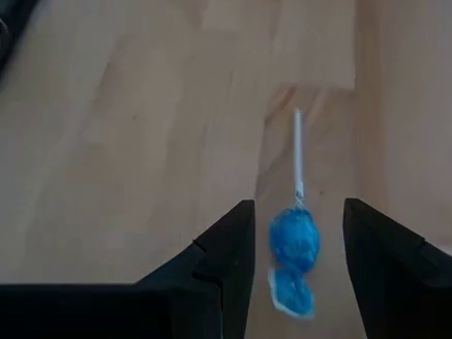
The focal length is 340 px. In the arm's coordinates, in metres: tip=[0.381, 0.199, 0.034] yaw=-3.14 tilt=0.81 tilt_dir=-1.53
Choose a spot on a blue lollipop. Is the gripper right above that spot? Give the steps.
Blue lollipop: pixel (294, 232)
Spot straight below the gripper: (289, 230)
Offset right in the picture ≈ 0.002 m
Offset up in the picture ≈ 0.000 m
Picture right, in the arm's axes = (cos(yaw), sin(yaw)) = (cos(-3.14), sin(-3.14)) = (-1.000, -0.002)
Picture up, in the arm's axes = (-sin(yaw), cos(yaw)) = (0.002, -1.000)
Move = offset right * picture right + offset up * picture up = 0.002 * (-1.000, -0.002) + 0.000 * (0.002, -1.000) = (-0.002, 0.000) m
New position = tip + move = (0.381, 0.199) + (-0.002, 0.000) = (0.379, 0.199) m
Length of the move = sqrt((-0.002)^2 + 0.000^2) = 0.002 m
Lined up (within 0.02 m)? 0.002 < 0.02, so yes
